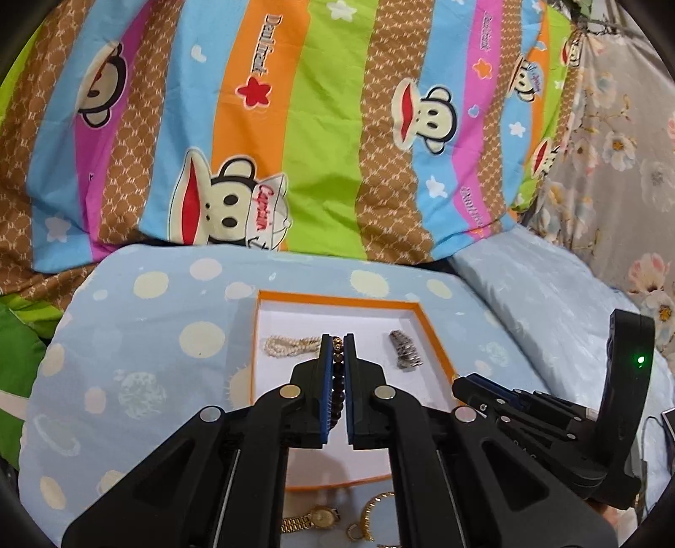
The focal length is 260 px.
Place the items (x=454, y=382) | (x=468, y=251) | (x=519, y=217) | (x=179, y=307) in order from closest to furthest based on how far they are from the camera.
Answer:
(x=454, y=382) < (x=179, y=307) < (x=468, y=251) < (x=519, y=217)

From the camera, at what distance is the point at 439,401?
248 mm

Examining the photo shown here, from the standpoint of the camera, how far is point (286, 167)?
1.393ft

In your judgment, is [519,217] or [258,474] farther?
[519,217]

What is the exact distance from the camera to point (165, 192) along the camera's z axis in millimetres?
355

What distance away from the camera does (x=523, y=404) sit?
5.70 inches

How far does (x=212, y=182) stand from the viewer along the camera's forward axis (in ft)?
1.181

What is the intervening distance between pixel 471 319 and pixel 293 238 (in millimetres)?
335

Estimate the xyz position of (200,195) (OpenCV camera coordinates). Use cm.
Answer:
(-21.9, -12.6, 36.3)

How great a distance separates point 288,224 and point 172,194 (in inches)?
8.56

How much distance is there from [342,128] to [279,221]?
0.221 m

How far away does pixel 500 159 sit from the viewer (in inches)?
25.56

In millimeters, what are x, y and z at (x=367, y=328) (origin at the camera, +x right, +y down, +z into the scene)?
(37, 68, 319)

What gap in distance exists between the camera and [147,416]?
0.512 feet

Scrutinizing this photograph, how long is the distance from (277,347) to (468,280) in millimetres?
397

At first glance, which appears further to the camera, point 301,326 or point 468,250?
point 468,250

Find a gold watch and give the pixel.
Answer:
(314,518)

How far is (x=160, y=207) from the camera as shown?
35.6 centimetres
